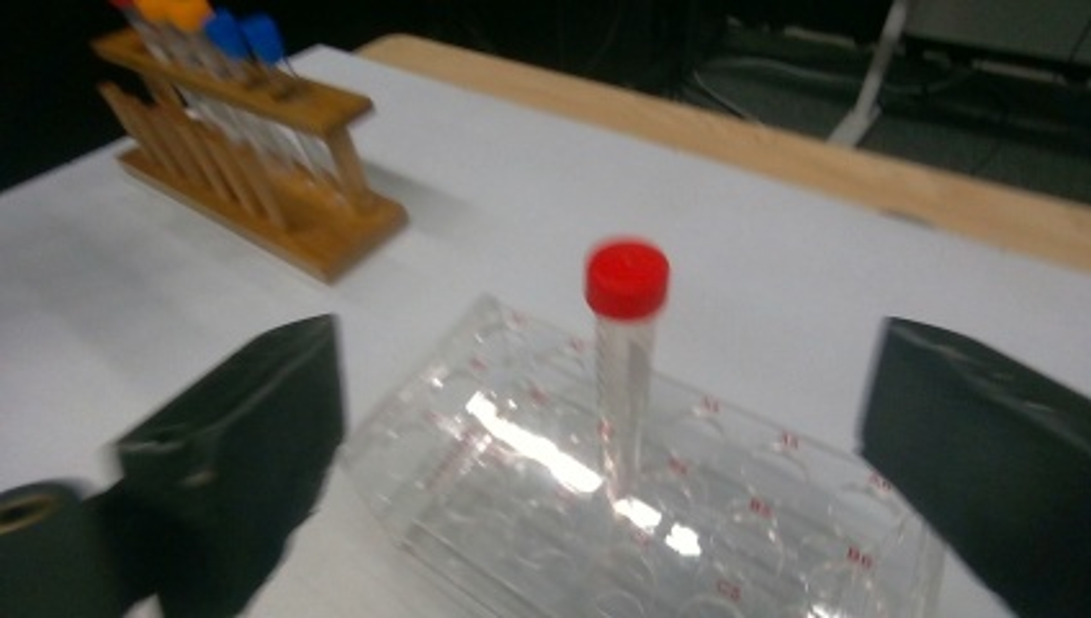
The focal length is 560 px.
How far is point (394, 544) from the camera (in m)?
0.22
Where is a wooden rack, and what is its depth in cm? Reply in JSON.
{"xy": [243, 150], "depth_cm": 29.7}
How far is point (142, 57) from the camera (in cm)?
36.0
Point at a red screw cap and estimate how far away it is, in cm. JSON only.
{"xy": [626, 263], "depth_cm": 13.6}
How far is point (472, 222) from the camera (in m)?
0.36
